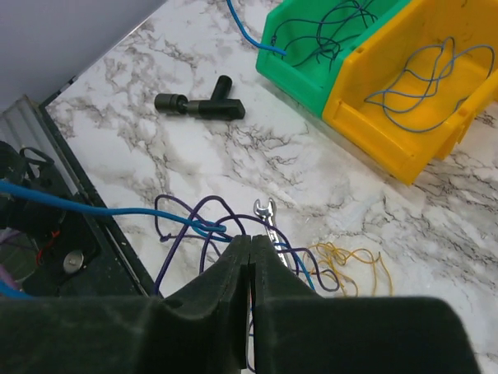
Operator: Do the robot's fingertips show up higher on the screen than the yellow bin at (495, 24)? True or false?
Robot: false
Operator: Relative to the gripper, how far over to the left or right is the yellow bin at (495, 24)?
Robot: right: 228 millimeters
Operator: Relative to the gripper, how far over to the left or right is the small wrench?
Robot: right: 8 millimeters
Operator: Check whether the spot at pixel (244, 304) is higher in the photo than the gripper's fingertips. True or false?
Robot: false
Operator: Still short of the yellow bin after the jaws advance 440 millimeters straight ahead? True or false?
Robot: false
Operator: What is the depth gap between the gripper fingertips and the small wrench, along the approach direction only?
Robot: ~137 millimeters
